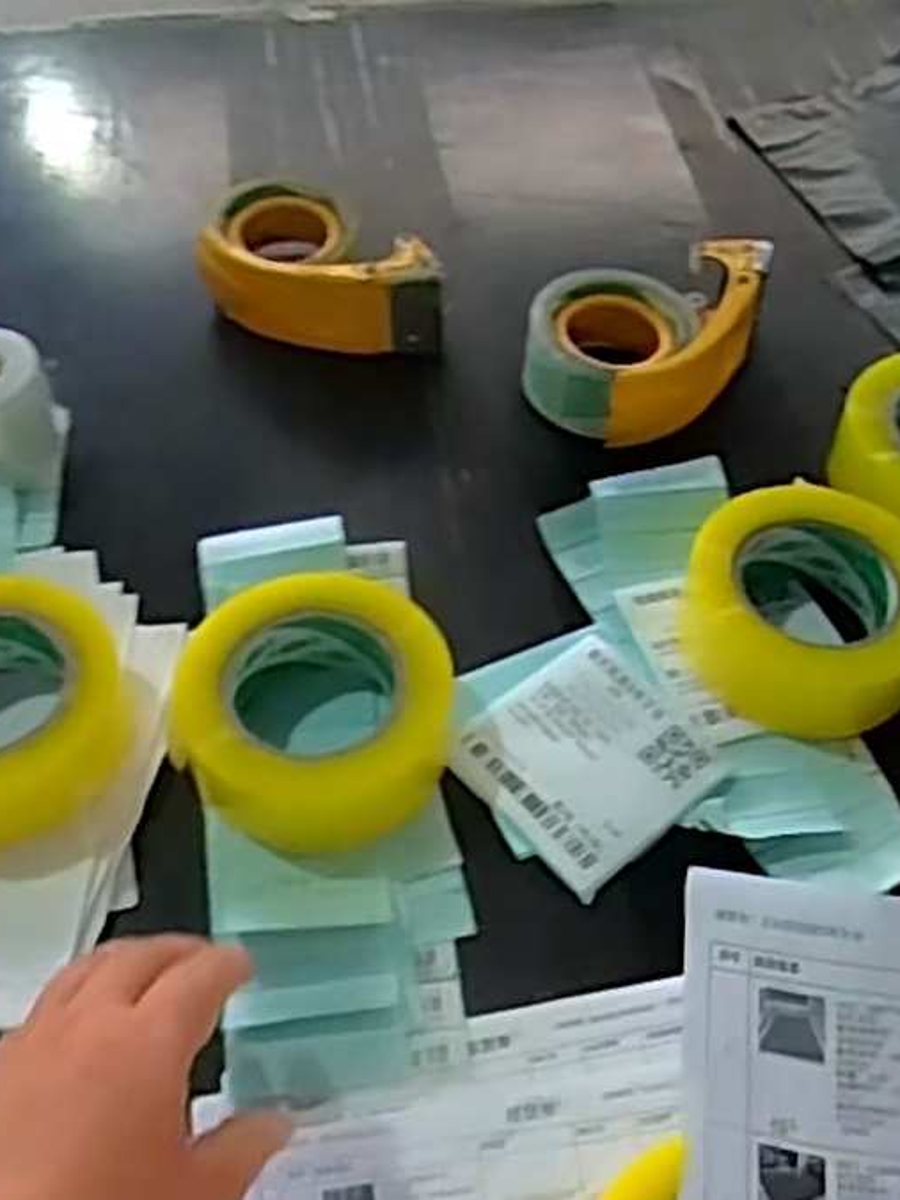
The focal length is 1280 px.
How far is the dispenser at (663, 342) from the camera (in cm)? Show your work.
Endpoints: (521, 378), (756, 322)
Real span ≈ 15.2 cm
Apparent span = sqrt((756 - 521)^2 + (378 - 322)^2) = 242 px
Depth = focal length * real span / apparent span = 1280 * 15.2 / 242 = 80.4 cm
